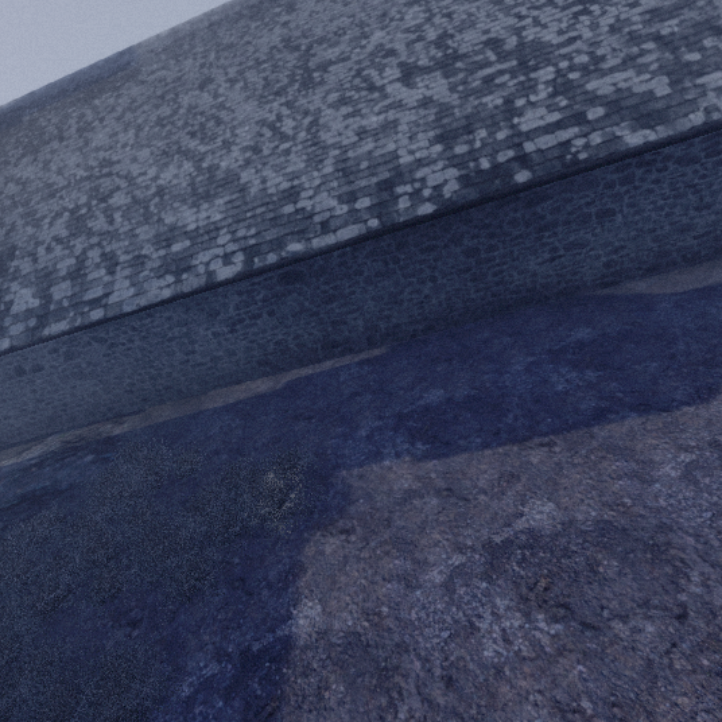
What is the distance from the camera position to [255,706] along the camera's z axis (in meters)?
4.63

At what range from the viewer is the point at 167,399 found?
1208cm

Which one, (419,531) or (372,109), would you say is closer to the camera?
(419,531)

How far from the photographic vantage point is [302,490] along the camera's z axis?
710 cm

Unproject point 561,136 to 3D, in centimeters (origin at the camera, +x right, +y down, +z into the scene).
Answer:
(411, -463, 927)

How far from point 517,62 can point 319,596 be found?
37.8 ft

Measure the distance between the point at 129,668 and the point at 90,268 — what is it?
32.1ft

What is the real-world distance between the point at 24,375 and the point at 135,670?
1007cm

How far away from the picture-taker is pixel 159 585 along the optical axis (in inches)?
239

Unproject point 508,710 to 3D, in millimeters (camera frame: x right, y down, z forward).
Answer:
(1377, 3288, 4045)

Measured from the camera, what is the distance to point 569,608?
15.3 feet

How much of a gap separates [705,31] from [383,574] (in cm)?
1215

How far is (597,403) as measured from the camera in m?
7.22

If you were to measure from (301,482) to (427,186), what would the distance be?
6825 millimetres

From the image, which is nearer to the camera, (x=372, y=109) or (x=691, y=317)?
(x=691, y=317)

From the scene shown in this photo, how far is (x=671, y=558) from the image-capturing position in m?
4.84

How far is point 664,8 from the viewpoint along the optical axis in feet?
31.8

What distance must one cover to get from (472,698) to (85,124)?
54.6 feet

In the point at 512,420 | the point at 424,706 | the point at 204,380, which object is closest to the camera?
the point at 424,706

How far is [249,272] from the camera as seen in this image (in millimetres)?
10065

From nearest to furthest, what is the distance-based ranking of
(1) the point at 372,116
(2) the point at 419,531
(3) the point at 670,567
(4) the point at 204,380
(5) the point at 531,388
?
(3) the point at 670,567 → (2) the point at 419,531 → (5) the point at 531,388 → (1) the point at 372,116 → (4) the point at 204,380

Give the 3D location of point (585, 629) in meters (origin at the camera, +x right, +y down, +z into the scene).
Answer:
(2.28, 2.75, 4.46)

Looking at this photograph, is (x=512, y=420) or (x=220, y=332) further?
(x=220, y=332)
